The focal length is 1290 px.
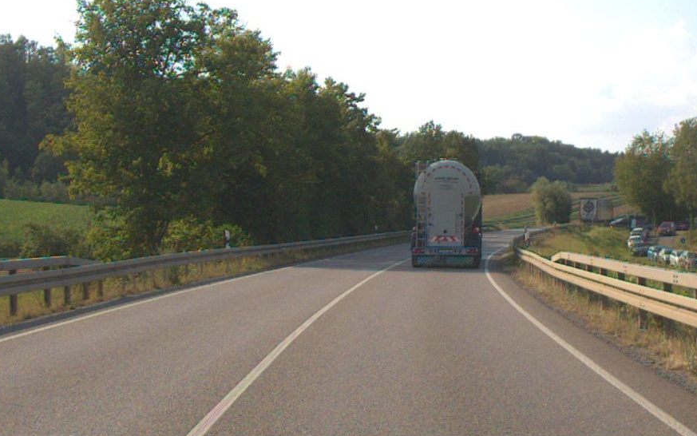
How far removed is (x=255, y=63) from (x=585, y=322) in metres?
46.4

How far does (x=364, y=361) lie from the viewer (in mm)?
14126

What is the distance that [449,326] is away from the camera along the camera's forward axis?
62.4 ft

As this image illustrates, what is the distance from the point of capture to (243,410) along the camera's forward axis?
1023 cm

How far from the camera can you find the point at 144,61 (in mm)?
56370

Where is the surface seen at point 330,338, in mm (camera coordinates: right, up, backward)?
(-233, -1493, -16689)

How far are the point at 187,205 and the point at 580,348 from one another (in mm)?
39750

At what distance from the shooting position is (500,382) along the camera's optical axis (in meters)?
12.1

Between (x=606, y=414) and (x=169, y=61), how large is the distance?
155ft

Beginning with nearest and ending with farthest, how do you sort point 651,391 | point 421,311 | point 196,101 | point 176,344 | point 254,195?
point 651,391 → point 176,344 → point 421,311 → point 196,101 → point 254,195

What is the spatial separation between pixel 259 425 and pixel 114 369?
394 cm

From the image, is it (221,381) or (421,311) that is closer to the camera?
(221,381)

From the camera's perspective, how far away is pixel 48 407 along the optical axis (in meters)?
10.4

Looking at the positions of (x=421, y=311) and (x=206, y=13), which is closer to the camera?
(x=421, y=311)

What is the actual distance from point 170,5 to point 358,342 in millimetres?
43583

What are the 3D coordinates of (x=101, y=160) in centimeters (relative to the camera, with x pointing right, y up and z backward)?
(-1061, 233, -5608)

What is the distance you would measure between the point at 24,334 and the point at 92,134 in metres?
38.4

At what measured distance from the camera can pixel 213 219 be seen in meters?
62.0

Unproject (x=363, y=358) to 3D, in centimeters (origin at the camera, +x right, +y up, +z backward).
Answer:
(17, -151, -1454)

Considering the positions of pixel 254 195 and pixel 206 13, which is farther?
pixel 254 195

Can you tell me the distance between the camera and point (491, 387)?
38.7 ft

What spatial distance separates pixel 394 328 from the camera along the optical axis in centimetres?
1861

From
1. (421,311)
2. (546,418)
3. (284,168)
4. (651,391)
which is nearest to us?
(546,418)
